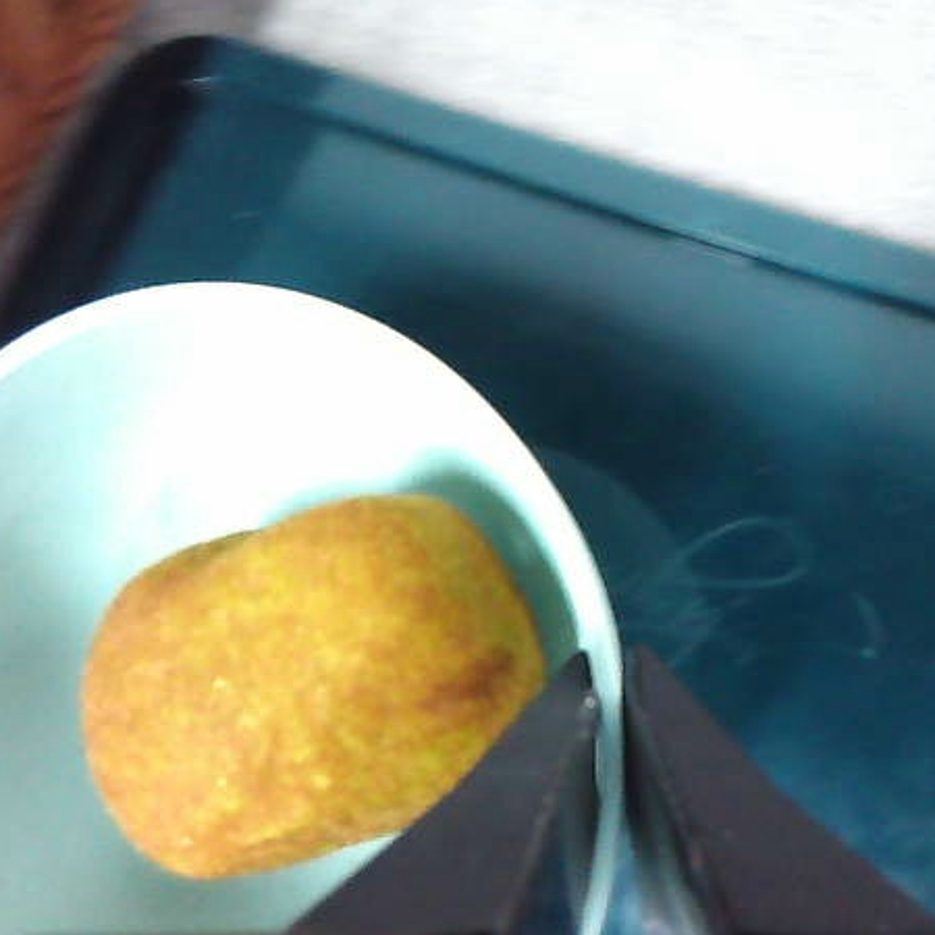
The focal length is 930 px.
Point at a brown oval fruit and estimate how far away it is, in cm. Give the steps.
Position in the image: (298, 678)
Edges: (88, 754), (527, 613)
Span in pixels = √((527 − 88)² + (754 − 613)²) = 461 px
Actual span ≈ 6.6 cm
Depth = focal length × actual span / span in pixels = 930 × 6.6 / 461 = 13.3 cm
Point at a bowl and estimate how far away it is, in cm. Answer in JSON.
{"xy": [165, 418], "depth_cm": 15.1}
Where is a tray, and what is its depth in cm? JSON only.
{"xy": [921, 505], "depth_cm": 17.1}
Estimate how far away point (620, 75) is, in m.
0.198
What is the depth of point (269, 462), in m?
0.158
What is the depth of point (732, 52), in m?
0.195
